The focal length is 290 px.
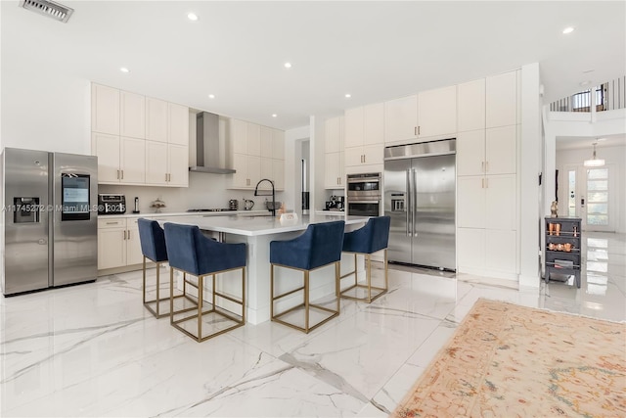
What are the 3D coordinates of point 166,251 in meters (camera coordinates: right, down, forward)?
(-1.27, 0.37, 2.53)

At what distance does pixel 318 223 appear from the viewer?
2305 mm

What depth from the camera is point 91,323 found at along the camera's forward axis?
8.16ft

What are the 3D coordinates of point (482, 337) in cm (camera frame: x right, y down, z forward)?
(129, 97, 221)

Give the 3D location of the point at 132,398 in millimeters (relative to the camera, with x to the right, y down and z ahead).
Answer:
(-955, 1004, 1536)

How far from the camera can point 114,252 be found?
4.06m

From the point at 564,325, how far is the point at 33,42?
5738 mm

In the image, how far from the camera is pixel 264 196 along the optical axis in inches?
266

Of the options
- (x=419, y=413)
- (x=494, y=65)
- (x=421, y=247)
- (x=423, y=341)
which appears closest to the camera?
(x=419, y=413)

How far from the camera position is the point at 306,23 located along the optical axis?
2732 mm

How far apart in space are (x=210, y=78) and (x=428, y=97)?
3.14m

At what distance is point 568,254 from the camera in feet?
11.4

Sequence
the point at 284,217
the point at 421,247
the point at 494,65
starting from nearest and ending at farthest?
the point at 284,217 → the point at 494,65 → the point at 421,247

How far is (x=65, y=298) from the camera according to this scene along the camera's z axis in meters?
3.17

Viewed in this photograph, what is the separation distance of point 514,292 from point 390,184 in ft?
7.25

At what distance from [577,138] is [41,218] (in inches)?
421

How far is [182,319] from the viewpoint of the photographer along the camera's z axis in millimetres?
2510

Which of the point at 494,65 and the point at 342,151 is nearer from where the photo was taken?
the point at 494,65

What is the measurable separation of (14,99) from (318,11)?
3890mm

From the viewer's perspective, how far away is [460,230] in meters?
4.12

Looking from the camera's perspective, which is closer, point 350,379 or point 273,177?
point 350,379

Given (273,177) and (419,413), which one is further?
(273,177)

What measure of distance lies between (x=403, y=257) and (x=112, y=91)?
16.4ft
